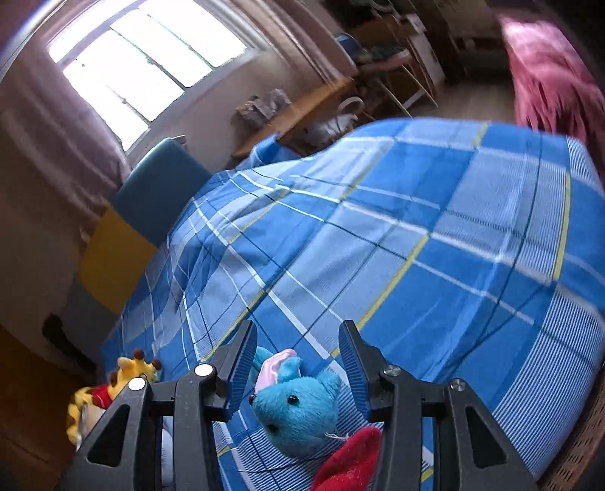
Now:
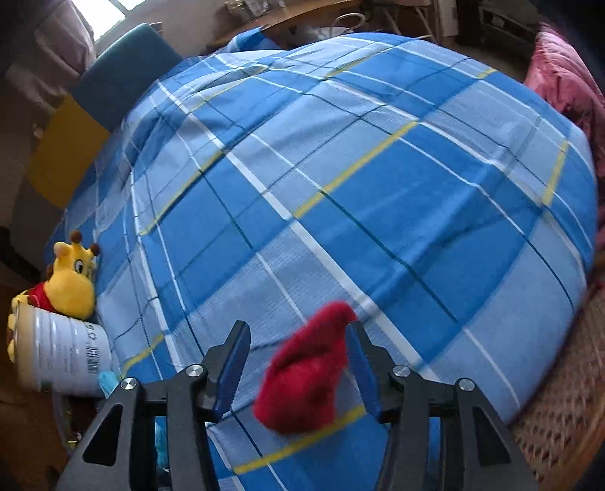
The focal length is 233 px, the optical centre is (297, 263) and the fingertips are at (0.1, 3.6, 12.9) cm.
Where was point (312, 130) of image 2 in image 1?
[337, 266]
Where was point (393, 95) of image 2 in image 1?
[402, 208]
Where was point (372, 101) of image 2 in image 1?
[385, 220]
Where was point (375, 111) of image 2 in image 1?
[390, 233]
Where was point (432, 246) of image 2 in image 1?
[446, 368]
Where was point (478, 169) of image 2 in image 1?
[486, 272]
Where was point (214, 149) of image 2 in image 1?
[256, 287]
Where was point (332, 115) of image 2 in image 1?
[353, 246]
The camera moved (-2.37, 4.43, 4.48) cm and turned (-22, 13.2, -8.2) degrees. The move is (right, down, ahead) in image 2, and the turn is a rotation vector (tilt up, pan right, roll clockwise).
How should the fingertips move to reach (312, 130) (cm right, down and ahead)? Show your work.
Same point in image 1: (337, 266)
Lens distortion: too large to triangulate
Depth ≈ 22.2 cm
Right of the camera ≈ 1.6 cm
Down from the camera ≈ -14.5 cm
Offset = (right, down, depth) − fingertips = (1.6, -14.5, 22.2) − (0.1, 3.6, 12.9) = (1.5, -18.1, 9.3) cm
Between the fingers? no
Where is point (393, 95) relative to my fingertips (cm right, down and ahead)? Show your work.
Same point in image 1: (402, 208)
Lens distortion: too large to triangulate
Depth ≈ 20.2 cm
Right of the camera ≈ 11.2 cm
Down from the camera ≈ -19.8 cm
Offset = (right, down, depth) − fingertips = (11.2, -19.8, 20.2) − (0.1, 3.6, 12.9) = (11.1, -23.4, 7.3) cm
Between the fingers? no
